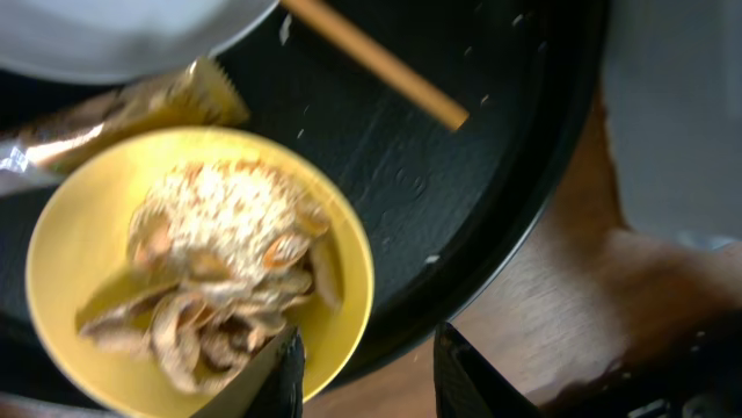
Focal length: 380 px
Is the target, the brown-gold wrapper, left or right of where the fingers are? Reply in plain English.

Should be left.

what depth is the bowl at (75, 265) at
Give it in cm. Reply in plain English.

That's 14.5cm.

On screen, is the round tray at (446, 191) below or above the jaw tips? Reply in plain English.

In the photo, the round tray at (446, 191) is above the jaw tips.

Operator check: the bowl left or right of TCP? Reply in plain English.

Left, judging by the image.

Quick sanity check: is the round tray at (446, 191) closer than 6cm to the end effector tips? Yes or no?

no

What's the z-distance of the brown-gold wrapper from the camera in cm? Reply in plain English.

It's about 14.3cm away.

